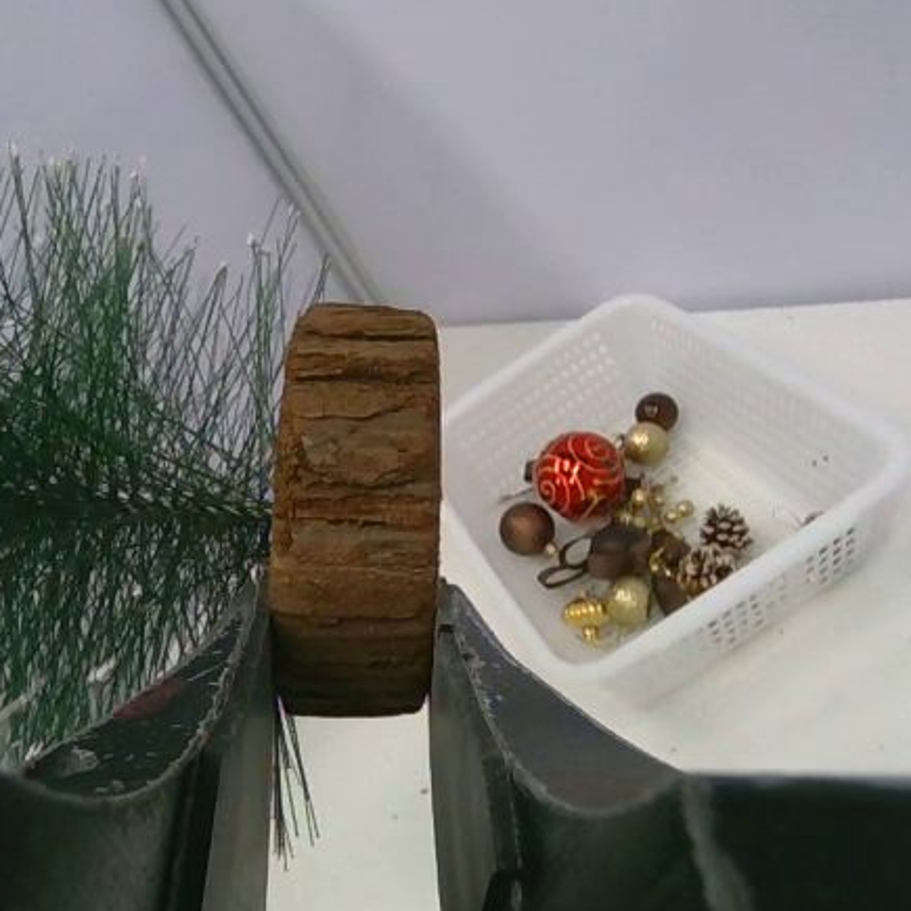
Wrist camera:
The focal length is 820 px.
Input: Estimate the distance from the camera to the gold ball at (x=648, y=440). Report lengths in millimetres. Tell me briefly.
Output: Depth: 704 mm.
Input: Need the farther of the brown ball at (x=528, y=524) and the frosted pinecone at (x=723, y=530) from the camera. Tell me briefly.
Output: Looks like the brown ball.
Input: I'd like to know the width of the red bauble. Report lengths in millimetres. Tell me briefly.
Output: Around 73 mm, I'd say.
